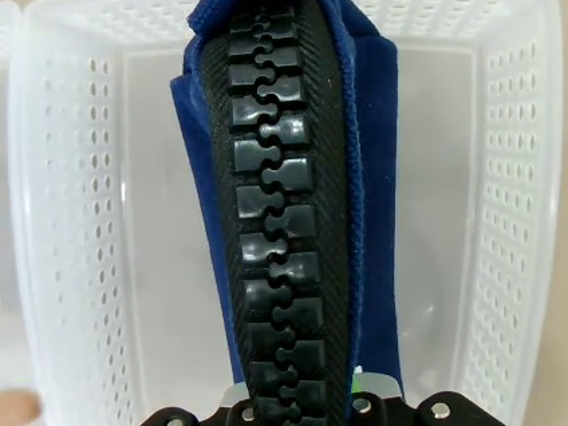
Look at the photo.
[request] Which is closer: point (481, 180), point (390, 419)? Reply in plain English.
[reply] Point (390, 419), by the look of it.
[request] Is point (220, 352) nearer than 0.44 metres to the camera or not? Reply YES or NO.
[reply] YES
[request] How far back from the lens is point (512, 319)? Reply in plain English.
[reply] Approximately 0.183 metres.
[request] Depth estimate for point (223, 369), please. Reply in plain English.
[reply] I'd say 0.266 metres.
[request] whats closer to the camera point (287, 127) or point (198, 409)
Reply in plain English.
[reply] Point (287, 127).
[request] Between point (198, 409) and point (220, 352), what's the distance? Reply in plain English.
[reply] Around 0.043 metres.
